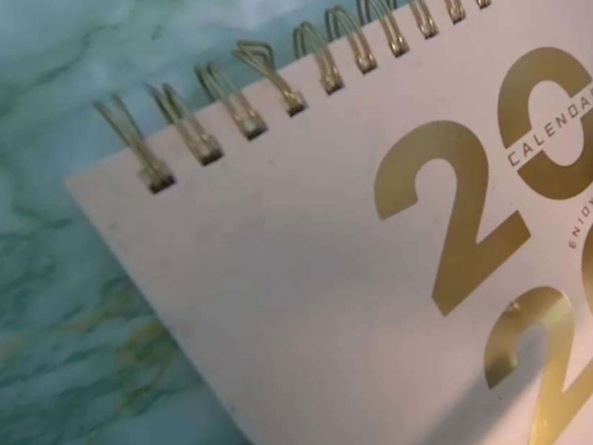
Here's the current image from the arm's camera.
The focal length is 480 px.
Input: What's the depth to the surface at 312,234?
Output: 3.9 in
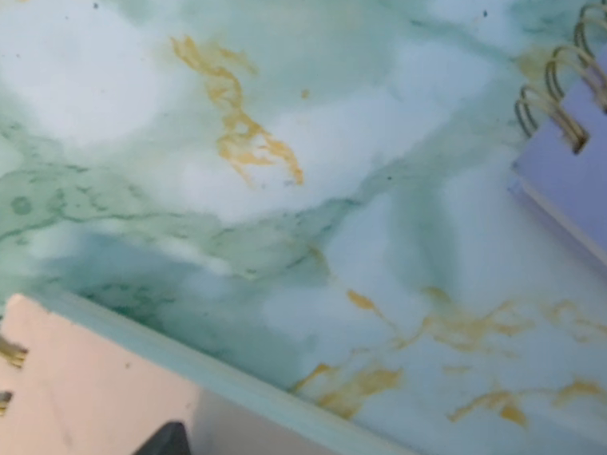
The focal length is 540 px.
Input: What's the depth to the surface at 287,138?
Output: 4.6 in
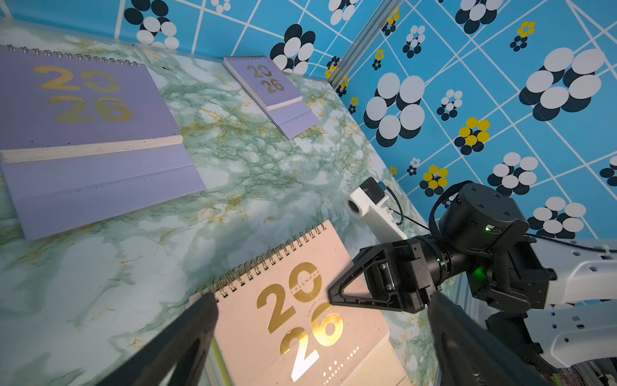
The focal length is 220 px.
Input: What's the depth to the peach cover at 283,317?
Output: 8.3 in
